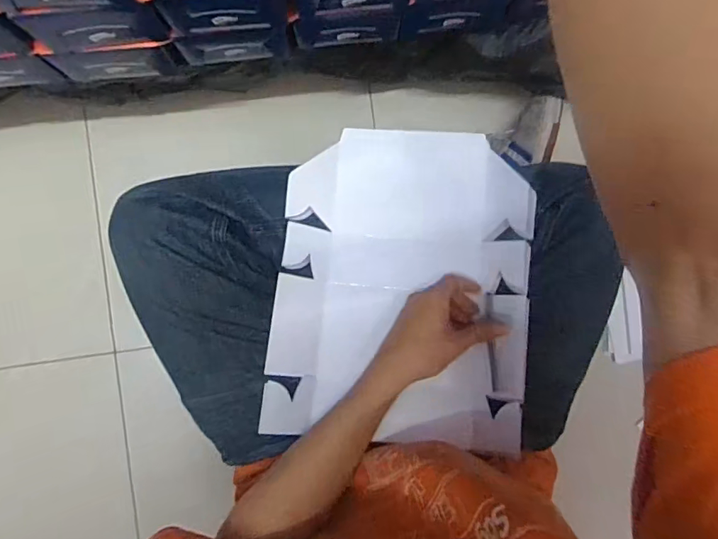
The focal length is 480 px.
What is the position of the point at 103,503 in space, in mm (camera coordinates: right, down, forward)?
(-537, 495, 1038)

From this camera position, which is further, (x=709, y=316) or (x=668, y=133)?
(x=709, y=316)

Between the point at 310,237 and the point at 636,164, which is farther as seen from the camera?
the point at 310,237

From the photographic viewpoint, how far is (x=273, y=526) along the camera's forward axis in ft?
1.31

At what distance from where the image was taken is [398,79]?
62.8cm

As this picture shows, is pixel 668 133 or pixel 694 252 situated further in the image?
pixel 694 252

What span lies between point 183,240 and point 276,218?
0.330 feet

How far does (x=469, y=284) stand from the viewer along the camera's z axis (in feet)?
1.65

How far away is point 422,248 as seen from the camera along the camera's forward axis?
21.55 inches

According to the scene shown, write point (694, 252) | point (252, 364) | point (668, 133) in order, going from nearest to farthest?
1. point (668, 133)
2. point (694, 252)
3. point (252, 364)

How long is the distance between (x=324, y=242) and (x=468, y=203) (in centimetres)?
16.9

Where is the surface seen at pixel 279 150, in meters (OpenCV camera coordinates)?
(-0.118, -0.177, 0.720)

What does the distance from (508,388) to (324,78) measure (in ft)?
1.45

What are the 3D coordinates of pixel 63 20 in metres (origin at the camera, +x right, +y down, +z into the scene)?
(-0.253, -0.213, 0.424)

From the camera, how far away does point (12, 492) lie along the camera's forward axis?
909 mm

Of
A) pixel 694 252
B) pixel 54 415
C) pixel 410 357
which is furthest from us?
pixel 54 415

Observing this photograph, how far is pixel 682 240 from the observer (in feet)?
0.58

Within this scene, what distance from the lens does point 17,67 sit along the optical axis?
47.9 cm

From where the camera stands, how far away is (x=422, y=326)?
0.45 m

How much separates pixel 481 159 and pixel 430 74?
154 millimetres

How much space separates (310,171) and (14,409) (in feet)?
2.54

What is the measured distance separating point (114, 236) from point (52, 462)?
2.356 feet

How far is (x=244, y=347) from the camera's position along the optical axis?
50.2 cm
